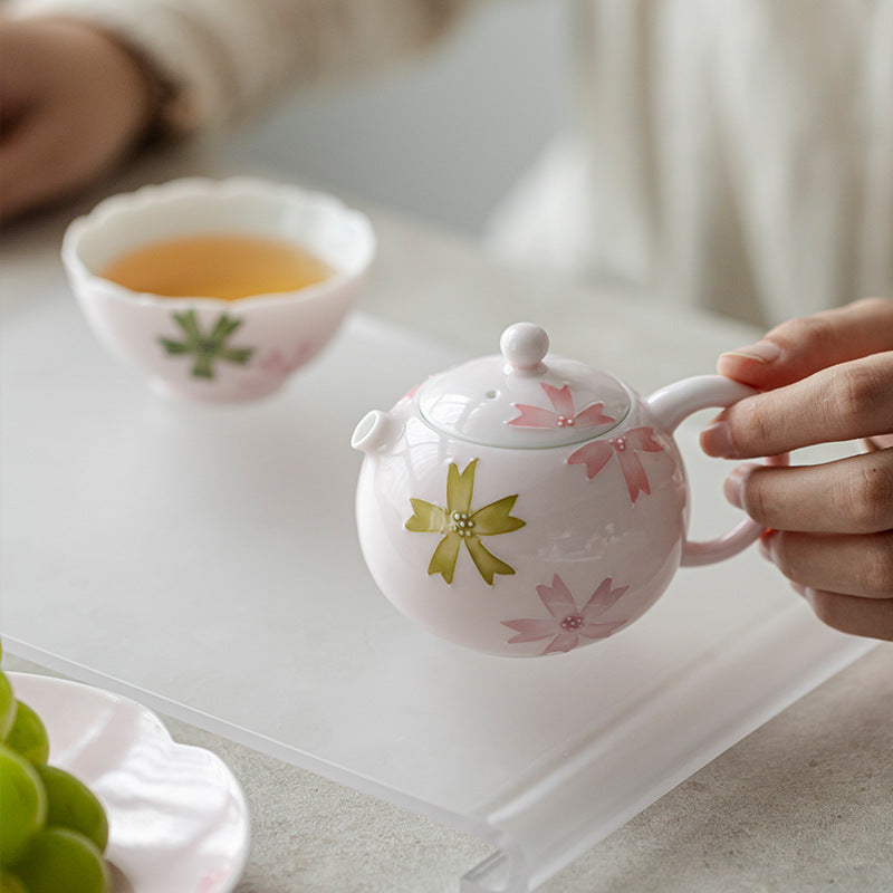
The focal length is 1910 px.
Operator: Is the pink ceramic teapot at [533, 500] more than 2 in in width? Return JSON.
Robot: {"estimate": true}
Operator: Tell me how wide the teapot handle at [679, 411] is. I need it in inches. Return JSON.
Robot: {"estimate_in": 1.2}
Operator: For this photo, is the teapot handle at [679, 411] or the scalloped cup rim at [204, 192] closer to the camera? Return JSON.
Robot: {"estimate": "teapot handle"}
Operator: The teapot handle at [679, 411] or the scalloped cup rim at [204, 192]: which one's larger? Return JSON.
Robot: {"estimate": "scalloped cup rim"}
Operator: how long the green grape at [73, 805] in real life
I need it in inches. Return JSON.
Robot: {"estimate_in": 0.9}
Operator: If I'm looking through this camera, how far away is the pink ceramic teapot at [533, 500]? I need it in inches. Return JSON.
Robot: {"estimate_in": 18.3}
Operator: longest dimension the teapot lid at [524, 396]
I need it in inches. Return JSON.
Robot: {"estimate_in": 2.1}
